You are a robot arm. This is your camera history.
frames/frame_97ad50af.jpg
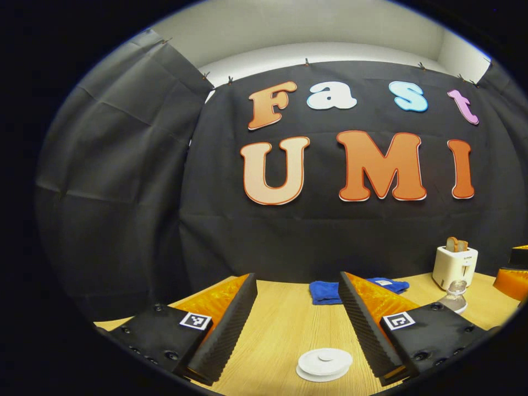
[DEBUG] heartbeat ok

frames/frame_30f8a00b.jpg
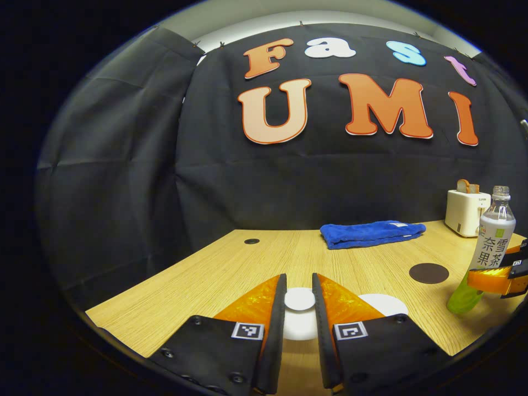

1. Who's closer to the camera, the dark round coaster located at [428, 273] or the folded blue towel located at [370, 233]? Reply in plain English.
The dark round coaster is closest.
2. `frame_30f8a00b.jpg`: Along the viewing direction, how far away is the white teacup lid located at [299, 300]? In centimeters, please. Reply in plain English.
The white teacup lid located at [299, 300] sits about 9.9 centimeters away.
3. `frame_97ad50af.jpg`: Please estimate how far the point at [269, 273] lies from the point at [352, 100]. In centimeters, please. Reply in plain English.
About 98.3 centimeters, straight-line.
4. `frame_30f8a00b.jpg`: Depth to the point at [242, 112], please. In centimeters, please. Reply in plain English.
67.7 centimeters or so.
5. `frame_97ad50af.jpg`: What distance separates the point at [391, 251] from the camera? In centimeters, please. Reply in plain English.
Around 52.3 centimeters.
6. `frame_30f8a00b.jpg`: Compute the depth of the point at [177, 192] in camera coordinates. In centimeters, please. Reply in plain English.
About 72.7 centimeters from the camera.
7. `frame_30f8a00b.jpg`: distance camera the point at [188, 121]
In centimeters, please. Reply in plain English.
Approximately 70.4 centimeters.
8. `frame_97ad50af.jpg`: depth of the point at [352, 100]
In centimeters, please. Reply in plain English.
61.2 centimeters or so.
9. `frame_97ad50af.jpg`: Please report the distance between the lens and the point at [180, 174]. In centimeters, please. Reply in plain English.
80.1 centimeters.
